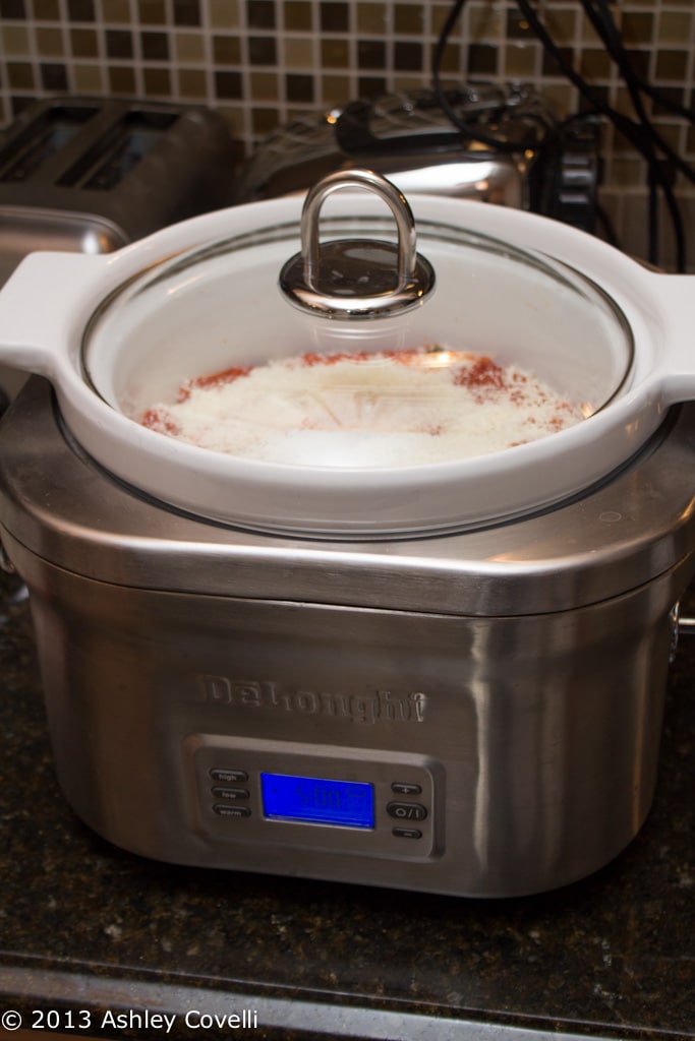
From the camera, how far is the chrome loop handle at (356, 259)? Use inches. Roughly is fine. 36 in
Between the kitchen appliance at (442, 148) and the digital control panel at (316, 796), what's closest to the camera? The digital control panel
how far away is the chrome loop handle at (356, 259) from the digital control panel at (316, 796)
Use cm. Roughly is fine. 26 cm
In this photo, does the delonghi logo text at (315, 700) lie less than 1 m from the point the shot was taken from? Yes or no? Yes
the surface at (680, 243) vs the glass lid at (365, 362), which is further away The surface at (680, 243)
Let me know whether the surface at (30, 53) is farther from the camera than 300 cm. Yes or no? No
